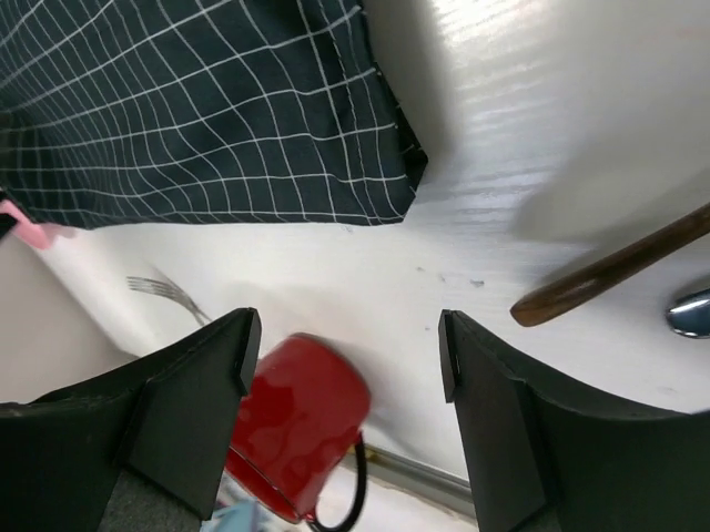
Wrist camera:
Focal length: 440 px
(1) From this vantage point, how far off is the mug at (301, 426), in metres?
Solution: 0.25
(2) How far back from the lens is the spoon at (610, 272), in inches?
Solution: 5
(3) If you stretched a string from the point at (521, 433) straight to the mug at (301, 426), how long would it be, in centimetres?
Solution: 20
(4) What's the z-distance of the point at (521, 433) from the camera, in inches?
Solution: 3
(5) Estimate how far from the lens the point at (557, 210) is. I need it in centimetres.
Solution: 14
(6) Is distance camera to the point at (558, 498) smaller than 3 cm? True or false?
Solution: False
